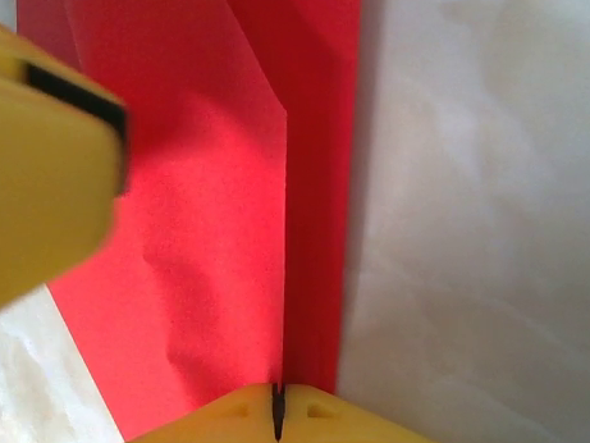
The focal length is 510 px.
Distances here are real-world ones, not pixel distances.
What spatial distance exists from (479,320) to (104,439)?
102 millimetres

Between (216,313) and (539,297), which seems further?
(216,313)

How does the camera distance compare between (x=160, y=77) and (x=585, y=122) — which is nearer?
(x=585, y=122)

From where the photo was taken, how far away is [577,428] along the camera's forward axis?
70 mm

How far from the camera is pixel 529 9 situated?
66 millimetres

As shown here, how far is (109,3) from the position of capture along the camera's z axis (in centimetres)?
10.3

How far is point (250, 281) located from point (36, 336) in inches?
3.14

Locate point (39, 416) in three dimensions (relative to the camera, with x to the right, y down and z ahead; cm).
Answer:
(-7.5, 5.7, 14.3)

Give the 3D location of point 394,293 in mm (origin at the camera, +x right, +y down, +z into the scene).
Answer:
(16, 12, 81)

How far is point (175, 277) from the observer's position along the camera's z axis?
0.345ft

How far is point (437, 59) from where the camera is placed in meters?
0.073

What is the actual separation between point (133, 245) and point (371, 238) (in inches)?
2.23

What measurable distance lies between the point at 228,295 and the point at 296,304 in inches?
0.62

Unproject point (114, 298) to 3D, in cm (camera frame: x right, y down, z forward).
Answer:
(-4.3, 1.8, 11.8)

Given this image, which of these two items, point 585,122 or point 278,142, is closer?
point 585,122

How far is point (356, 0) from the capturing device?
0.077 meters

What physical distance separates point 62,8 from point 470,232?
0.102 metres

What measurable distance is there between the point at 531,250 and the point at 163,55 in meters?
0.075

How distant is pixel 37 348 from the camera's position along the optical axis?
0.453 ft

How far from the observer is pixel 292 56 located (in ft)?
0.272

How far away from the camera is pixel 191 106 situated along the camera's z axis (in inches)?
3.80
